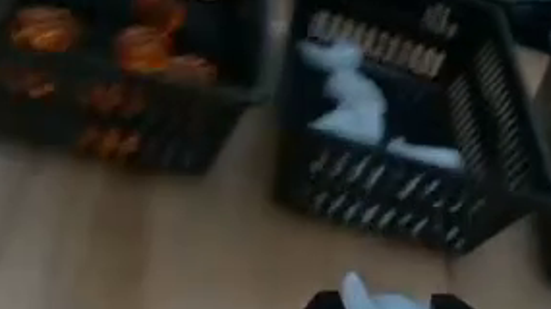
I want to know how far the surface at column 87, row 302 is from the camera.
Close to 0.201 meters.
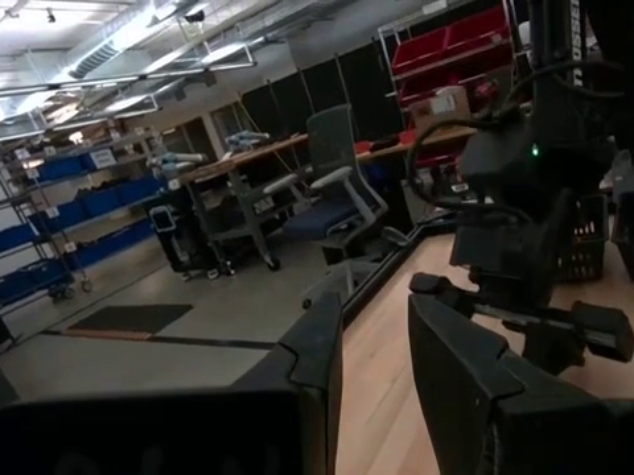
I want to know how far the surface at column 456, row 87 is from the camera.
Close to 2.534 meters.
